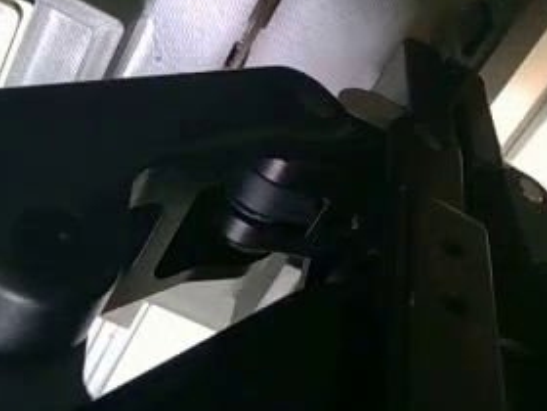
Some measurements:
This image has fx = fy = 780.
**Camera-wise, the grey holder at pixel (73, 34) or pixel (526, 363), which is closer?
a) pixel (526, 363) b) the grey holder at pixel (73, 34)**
a)

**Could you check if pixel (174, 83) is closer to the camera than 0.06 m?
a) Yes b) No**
b)

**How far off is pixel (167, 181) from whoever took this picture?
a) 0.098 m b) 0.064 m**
a)

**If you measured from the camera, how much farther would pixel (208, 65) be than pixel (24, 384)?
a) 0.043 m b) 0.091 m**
b)

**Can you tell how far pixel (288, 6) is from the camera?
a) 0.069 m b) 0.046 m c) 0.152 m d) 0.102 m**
c)

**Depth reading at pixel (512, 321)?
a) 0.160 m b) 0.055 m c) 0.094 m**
c)

